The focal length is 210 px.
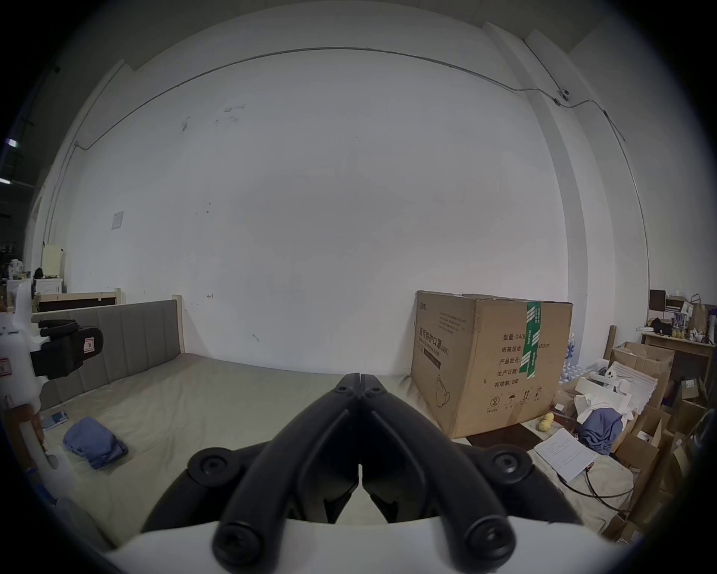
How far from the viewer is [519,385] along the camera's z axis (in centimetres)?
56.7

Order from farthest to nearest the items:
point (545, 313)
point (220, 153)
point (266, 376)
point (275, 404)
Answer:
point (220, 153) > point (266, 376) > point (275, 404) > point (545, 313)

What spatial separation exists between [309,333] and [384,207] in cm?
83.7

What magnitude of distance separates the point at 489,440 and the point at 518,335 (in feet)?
1.249

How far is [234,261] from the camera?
1131 mm

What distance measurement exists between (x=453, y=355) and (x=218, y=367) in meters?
1.200

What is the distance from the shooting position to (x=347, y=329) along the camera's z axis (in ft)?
3.829

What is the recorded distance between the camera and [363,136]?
3.762ft

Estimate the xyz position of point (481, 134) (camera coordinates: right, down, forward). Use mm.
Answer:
(940, -1170, 1168)

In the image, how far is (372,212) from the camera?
116.0cm

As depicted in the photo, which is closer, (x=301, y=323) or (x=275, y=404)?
(x=275, y=404)

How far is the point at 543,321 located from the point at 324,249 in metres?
1.090

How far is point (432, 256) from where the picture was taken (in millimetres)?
1178

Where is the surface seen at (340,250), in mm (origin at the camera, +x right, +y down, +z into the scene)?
(-96, -206, 1158)

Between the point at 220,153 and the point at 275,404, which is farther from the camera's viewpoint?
the point at 220,153

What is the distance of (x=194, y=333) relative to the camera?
1119mm

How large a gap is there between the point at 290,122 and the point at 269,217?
28.67 inches

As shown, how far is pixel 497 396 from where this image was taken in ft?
1.859

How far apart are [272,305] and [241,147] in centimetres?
111.5

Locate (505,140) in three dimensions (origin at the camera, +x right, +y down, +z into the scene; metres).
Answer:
(1.195, -1.193, 1.174)

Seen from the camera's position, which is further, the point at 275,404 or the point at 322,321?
the point at 322,321

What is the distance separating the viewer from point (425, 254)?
3.860 ft

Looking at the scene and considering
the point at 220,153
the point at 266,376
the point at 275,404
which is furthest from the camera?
the point at 220,153
